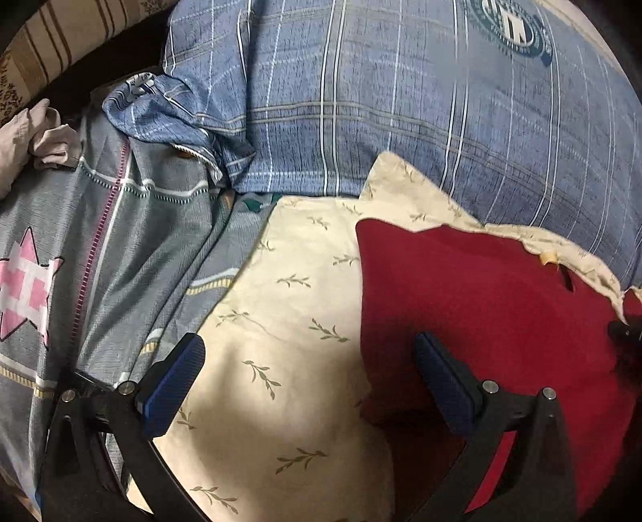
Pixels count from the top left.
sensor-to-surface at (491, 150) distance = 20 cm.
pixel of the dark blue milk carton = Can't see any dark blue milk carton.
large blue plaid pillow in view = Yes.
range to the surface at (220, 188) = 28 cm.
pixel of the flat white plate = Not in frame.
